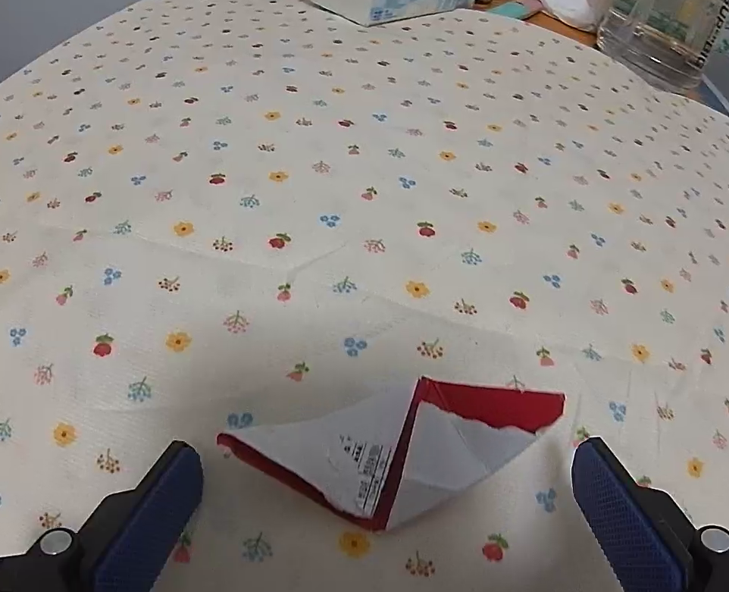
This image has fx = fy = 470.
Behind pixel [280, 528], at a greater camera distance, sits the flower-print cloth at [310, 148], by 10.0 centimeters.
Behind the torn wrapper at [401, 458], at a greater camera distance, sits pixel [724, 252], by 8.5 centimeters.
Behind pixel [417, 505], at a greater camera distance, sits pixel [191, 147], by 8.9 centimeters.
